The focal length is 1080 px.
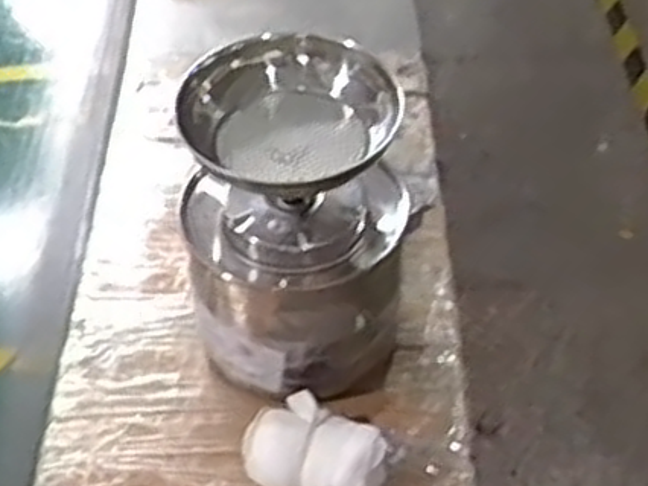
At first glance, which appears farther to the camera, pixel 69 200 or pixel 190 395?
pixel 69 200

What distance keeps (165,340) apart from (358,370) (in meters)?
0.145

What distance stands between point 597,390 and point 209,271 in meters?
1.070

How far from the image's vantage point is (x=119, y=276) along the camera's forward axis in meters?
0.790

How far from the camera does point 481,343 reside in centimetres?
174.9

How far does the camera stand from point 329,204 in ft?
2.110

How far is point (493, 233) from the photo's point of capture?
194.3cm

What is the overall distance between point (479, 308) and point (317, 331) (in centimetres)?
122.5

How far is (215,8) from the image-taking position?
3.542 feet

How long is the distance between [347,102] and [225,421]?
217mm

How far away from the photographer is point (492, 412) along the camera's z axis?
158.9 cm

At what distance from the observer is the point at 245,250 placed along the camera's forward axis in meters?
0.652

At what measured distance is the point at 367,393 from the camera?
2.317ft

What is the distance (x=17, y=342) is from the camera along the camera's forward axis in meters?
0.782

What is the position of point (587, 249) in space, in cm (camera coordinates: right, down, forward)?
(45.6, 1.0, 188.4)

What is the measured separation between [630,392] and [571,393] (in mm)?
84

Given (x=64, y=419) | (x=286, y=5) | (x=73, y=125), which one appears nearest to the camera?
(x=64, y=419)

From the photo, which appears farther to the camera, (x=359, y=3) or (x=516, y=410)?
(x=516, y=410)

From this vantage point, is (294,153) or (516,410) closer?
(294,153)

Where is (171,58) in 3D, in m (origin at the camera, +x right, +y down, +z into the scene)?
(-0.144, -0.173, 1.010)

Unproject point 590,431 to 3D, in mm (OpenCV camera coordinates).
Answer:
(382, 269, 1568)

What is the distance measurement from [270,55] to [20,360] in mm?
295

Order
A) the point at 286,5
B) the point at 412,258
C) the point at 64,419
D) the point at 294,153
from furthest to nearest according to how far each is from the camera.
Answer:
1. the point at 286,5
2. the point at 412,258
3. the point at 64,419
4. the point at 294,153
